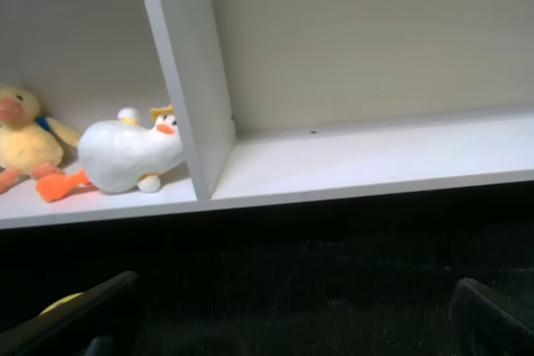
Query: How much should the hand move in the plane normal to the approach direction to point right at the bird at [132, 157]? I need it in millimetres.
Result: Left 168 millimetres, then down 57 millimetres
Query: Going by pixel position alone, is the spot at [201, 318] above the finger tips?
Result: No
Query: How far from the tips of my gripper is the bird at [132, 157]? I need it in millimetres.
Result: About 278 millimetres
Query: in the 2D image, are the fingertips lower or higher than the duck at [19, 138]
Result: Lower
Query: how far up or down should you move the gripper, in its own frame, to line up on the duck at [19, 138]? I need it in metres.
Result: Down 0.061 metres
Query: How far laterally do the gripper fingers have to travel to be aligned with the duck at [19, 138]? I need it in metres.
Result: Left 0.333 metres
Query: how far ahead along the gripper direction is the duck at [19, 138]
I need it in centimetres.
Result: About 27.7 centimetres
